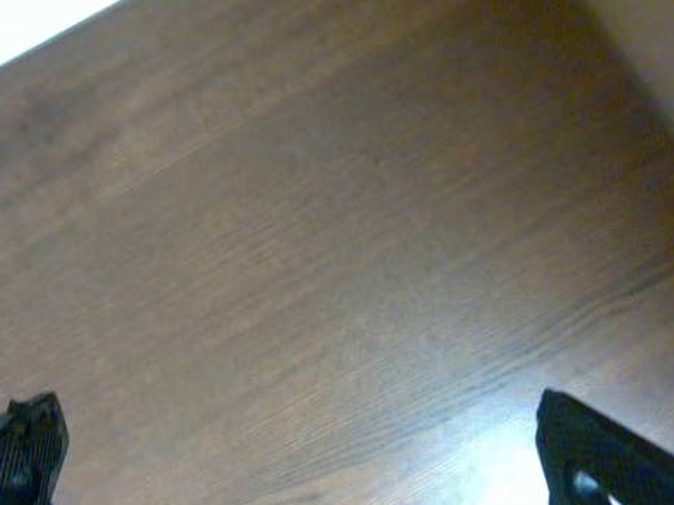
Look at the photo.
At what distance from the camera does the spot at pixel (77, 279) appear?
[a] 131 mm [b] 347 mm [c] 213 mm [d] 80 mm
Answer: b
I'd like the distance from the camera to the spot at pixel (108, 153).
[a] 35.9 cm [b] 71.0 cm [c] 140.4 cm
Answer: a
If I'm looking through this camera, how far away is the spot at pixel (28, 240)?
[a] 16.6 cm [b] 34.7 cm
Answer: b
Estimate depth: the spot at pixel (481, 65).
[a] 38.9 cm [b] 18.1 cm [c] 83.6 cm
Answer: a
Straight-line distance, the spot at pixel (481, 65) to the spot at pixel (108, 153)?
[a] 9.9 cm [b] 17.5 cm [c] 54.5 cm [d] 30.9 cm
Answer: d
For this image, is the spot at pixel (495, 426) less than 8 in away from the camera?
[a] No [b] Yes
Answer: a
